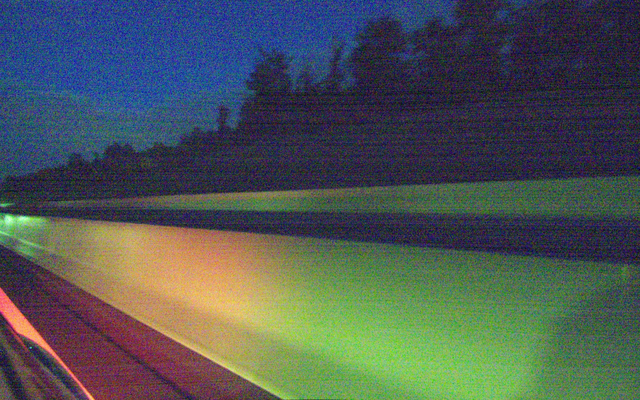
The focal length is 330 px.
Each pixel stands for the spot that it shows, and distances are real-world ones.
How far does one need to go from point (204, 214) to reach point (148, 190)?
66223mm

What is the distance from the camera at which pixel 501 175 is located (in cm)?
2285

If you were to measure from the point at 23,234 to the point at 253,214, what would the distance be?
9.95m

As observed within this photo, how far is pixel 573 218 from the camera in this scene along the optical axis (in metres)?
2.94

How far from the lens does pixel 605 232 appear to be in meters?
2.43

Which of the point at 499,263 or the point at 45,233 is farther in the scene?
the point at 45,233

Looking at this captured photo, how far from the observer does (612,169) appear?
746 inches

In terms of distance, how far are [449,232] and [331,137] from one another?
4195 cm

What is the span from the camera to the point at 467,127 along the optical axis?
31.0 metres

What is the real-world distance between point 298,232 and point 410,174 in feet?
81.7

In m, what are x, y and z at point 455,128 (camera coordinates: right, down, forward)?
(13.45, -6.50, 31.76)

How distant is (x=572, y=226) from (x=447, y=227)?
3.53 feet

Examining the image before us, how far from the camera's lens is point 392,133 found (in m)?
37.1

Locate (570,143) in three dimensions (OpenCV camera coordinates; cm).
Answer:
(1746, -370, 2271)

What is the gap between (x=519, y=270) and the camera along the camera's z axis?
5.65ft

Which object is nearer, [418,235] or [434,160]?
[418,235]

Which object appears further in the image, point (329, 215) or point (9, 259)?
point (9, 259)

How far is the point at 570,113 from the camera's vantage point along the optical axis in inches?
1017

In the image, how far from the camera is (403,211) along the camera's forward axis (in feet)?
13.2

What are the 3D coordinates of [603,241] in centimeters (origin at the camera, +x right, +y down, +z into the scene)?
(210, 31, 243)

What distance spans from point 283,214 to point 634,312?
14.5ft

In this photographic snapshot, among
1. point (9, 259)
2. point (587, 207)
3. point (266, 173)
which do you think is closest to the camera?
point (587, 207)

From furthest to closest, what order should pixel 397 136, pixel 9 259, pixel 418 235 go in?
pixel 397 136
pixel 9 259
pixel 418 235
